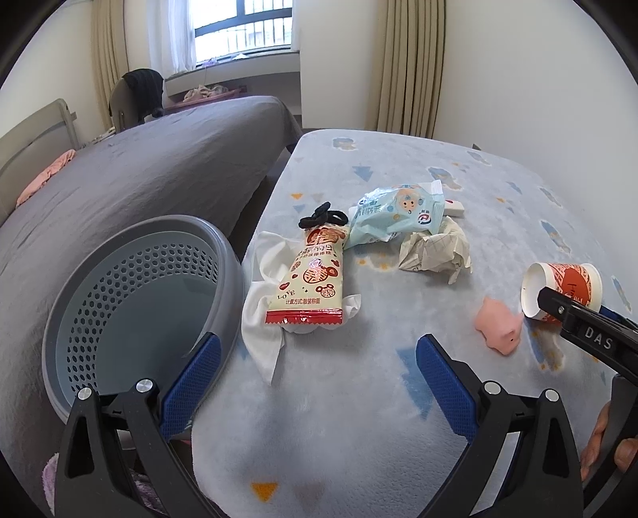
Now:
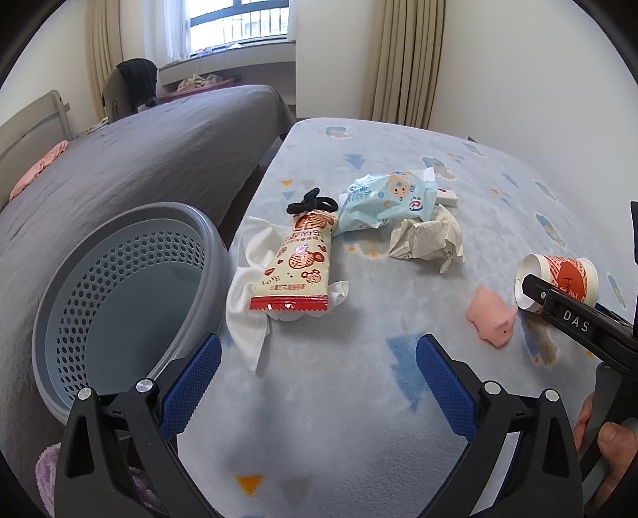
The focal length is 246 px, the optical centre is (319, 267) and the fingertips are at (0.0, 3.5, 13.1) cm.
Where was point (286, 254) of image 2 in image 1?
[300, 268]
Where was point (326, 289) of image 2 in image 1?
[340, 302]
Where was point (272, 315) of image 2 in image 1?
[287, 328]
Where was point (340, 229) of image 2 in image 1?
[351, 243]
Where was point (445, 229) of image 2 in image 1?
[453, 242]
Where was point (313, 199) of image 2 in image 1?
[324, 213]
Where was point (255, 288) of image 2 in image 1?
[270, 302]
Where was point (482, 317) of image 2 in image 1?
[489, 326]
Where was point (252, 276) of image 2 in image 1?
[266, 290]
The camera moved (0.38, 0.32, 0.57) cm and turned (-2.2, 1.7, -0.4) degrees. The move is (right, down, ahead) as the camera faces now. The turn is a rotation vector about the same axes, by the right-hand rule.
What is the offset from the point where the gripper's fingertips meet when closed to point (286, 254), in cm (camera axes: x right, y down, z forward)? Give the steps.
Match in image 1: (300, 268)
Lens distortion: small
With the camera's turn undone = (300, 268) rotated by (2.2, -1.7, 0.4) degrees = (293, 258)
Disparity in x = 293 - 286 = 7 px, too small to triangulate
Estimated depth ~ 16.2 cm
Right of the camera = (x - centre x) * depth / focal length = (286 - 319) * 16.2 / 246 = -2.2 cm
Down from the camera = (y - centre y) * depth / focal length = (254 - 267) * 16.2 / 246 = -0.9 cm
From the fingertips = (right, down, depth) - fingertips = (-2.2, -0.9, 16.2) - (0.0, 3.5, 13.1) = (-2.2, -4.4, 3.1) cm
If I closed now, would that point be between the fingertips? no
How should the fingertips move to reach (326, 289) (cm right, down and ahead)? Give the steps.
Match in image 1: (340, 302)
Lens distortion: small
With the camera's turn undone = (340, 302) rotated by (2.2, -1.7, 0.4) degrees = (332, 292)
Disparity in x = 332 - 326 = 6 px, too small to triangulate
Estimated depth ~ 13.7 cm
Right of the camera = (x - centre x) * depth / focal length = (326 - 319) * 13.7 / 246 = 0.4 cm
Down from the camera = (y - centre y) * depth / focal length = (289 - 267) * 13.7 / 246 = 1.2 cm
From the fingertips = (right, down, depth) - fingertips = (0.4, 1.2, 13.7) - (0.0, 3.5, 13.1) = (0.4, -2.3, 0.6) cm
If I closed now, would that point be between the fingertips? no
